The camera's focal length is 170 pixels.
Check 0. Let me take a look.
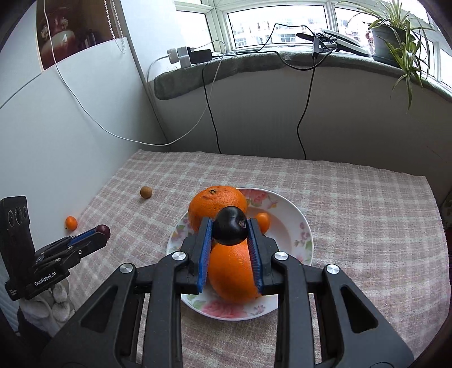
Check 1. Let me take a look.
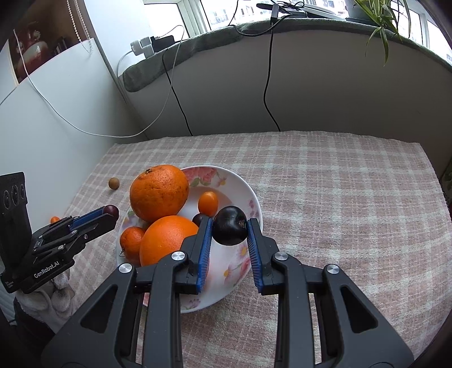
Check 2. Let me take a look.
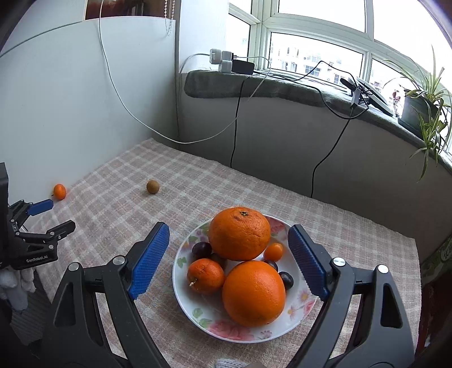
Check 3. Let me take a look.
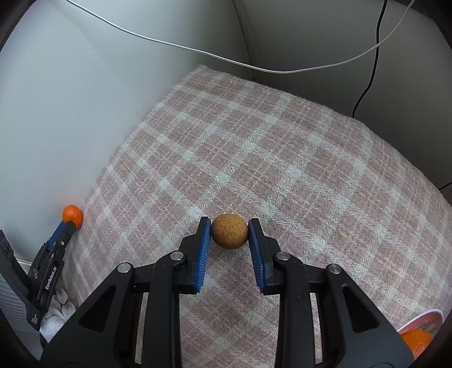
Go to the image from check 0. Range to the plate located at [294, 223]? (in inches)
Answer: 7.8
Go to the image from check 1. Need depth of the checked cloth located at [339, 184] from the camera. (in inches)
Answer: 7.3
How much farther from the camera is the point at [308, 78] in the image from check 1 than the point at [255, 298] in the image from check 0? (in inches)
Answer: 5.4
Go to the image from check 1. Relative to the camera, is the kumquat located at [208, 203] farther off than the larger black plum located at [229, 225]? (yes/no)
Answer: Yes.
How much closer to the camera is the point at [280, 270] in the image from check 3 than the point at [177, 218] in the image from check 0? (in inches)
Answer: 8.2
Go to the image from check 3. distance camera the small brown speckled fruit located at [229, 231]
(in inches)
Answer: 4.2
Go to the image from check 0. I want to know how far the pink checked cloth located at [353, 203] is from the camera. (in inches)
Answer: 8.6
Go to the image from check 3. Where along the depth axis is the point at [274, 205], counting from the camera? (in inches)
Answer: 5.2
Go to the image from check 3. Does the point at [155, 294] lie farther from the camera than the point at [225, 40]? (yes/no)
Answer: No.
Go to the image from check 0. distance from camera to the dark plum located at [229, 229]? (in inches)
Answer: 4.2
